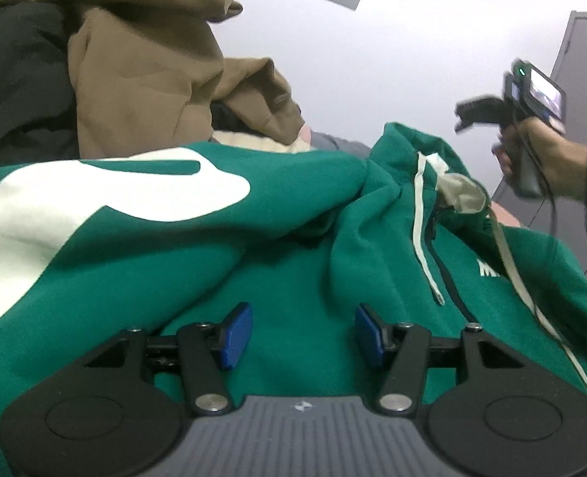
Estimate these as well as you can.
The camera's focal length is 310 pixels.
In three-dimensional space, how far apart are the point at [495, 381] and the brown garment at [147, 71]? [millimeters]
Roughly 354 millimeters.

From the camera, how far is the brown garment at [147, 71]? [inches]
Looks like 10.4 inches.

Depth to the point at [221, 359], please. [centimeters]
Depth: 9.7 centimeters.

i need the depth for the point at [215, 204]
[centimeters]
That's 16.9 centimeters.

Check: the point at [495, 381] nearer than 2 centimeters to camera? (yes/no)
No.

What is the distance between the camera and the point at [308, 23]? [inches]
Around 50.6 inches.

